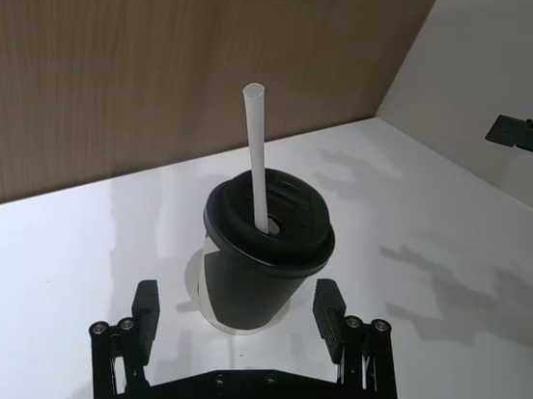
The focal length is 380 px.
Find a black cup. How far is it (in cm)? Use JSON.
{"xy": [253, 270], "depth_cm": 22.9}
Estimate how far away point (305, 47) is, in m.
0.486
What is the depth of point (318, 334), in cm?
31.5
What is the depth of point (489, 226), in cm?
55.0
